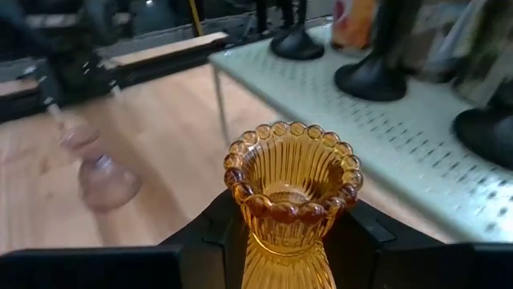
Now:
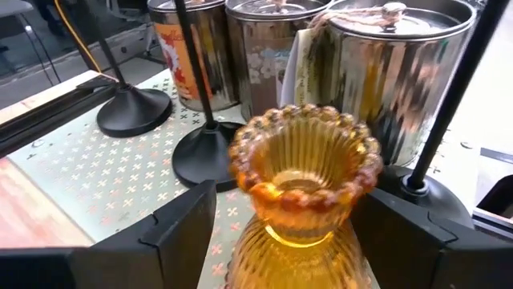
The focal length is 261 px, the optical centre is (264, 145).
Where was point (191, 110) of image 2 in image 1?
[341, 54]
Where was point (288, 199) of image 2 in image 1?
moved
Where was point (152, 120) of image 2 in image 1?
[313, 54]
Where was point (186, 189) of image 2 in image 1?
[344, 96]
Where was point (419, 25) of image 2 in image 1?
out of view
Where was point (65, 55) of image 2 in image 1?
[180, 26]
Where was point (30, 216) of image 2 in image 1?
[179, 118]
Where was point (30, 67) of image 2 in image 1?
[152, 31]
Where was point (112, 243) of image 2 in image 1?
on the gripper
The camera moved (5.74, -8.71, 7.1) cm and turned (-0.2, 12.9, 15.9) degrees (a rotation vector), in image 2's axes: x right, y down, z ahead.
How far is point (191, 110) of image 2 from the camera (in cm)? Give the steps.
Same point in image 1: (341, 54)
Lens distortion: small
Corrected for the turn = (341, 54) rotated by (0.2, -12.9, -15.9) degrees = (254, 46)
Disparity in y = 46 - 110 = -64 px
Pixels from centre = 46 - 145 = -99 px
Depth = (focal length * move down - pixels from centre * move ahead) / disparity = (261 * (-8.71) - (-99) * 7.1) / (-64) = (-2273.31 - (-702.9)) / (-64) = -1570.41 / (-64) = 24.5 cm
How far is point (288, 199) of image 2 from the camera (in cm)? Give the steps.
Same point in image 1: it moved, so can't triangulate
Depth: about 5.8 cm
